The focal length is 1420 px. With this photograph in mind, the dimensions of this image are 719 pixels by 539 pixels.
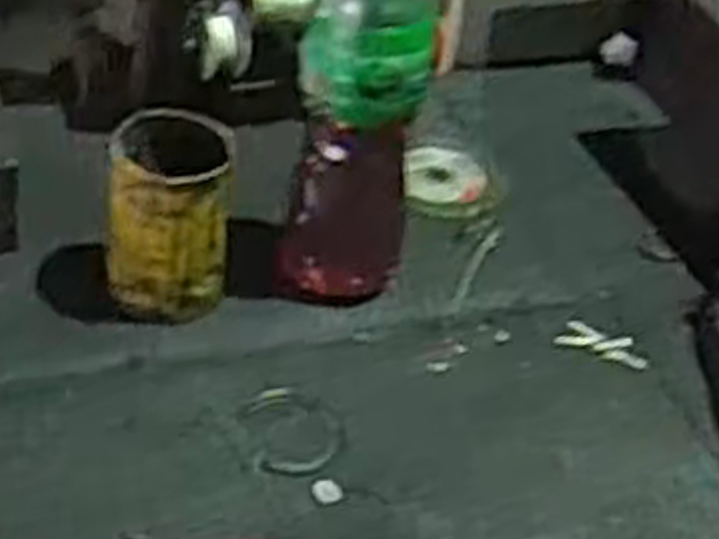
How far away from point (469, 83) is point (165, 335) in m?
0.414

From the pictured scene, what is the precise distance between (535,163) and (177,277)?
369 millimetres

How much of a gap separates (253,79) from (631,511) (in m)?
0.423

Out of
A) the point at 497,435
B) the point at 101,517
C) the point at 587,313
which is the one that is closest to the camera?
the point at 101,517

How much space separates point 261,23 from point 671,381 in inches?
15.14

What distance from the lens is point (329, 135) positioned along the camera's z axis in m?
0.887

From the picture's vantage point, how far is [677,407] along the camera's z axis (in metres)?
0.920

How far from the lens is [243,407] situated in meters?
0.864

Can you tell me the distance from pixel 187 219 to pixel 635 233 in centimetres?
37.5

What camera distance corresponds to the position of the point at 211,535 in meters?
0.789

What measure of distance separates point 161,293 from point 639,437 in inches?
12.30

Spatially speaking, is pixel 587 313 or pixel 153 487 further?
pixel 587 313

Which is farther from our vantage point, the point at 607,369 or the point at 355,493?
the point at 607,369

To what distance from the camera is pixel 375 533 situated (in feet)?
2.649

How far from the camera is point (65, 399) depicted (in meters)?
0.849

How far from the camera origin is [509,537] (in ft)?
2.674

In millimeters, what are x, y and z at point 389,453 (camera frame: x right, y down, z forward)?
(18, 110, 856)

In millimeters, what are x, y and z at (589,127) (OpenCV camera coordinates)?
(187, -116, 1158)

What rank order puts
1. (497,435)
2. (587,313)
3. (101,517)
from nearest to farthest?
(101,517) → (497,435) → (587,313)

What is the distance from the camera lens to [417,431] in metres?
0.877

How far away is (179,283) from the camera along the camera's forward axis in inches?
35.14

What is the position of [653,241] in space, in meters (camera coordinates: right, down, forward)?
(0.216, -0.021, 1.053)
